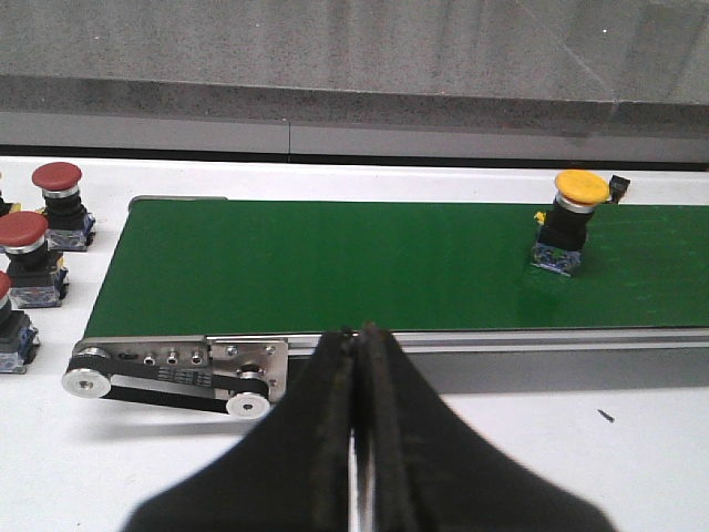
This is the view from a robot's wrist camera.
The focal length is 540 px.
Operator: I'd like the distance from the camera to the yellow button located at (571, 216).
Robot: approx. 40.8 centimetres
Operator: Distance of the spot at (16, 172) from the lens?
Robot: approx. 58.7 centimetres
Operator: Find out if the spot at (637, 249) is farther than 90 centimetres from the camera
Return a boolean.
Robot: false
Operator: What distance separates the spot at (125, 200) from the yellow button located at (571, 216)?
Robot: approx. 42.9 centimetres
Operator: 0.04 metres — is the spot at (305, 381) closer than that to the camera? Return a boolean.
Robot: false
